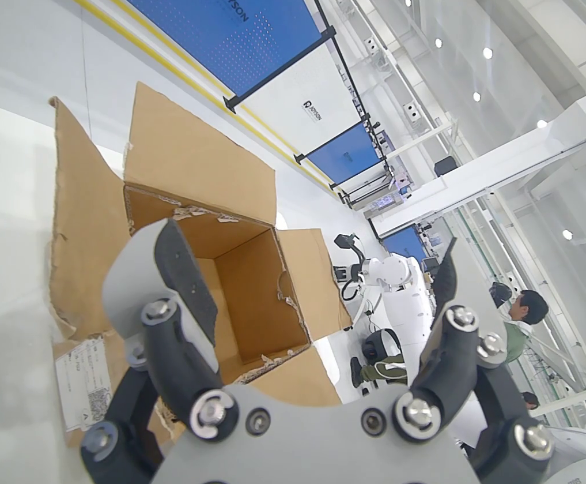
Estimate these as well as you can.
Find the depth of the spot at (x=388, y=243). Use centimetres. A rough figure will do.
About 675 centimetres

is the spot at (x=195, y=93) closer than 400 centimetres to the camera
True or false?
True

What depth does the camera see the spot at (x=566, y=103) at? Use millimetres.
About 4646 millimetres

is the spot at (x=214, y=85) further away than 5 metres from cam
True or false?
False

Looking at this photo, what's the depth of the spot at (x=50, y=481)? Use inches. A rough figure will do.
About 11 inches

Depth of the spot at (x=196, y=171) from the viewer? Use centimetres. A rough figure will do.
About 39 centimetres

